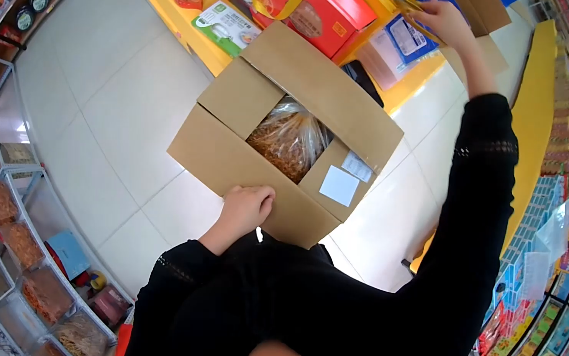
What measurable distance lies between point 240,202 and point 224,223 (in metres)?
0.046

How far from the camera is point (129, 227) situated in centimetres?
123.5

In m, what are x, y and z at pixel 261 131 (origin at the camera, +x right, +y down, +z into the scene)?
(-0.047, -0.096, 0.480)

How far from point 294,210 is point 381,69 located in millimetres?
449

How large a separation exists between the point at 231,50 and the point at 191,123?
0.251 m

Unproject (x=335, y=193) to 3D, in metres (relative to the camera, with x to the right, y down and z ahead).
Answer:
(0.105, 0.033, 0.475)

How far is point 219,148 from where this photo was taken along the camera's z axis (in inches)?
17.10

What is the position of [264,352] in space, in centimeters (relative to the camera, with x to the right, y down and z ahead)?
(-1.6, 16.7, 18.1)

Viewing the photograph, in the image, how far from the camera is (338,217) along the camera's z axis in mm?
472

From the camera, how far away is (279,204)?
0.471 metres

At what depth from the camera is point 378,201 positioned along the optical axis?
1401 mm

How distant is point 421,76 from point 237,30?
2.097 feet

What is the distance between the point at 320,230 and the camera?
48.0 centimetres

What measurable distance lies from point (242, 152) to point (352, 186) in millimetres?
231

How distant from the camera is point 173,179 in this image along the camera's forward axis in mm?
1177

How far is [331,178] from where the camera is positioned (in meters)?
0.477

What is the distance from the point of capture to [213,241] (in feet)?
1.242
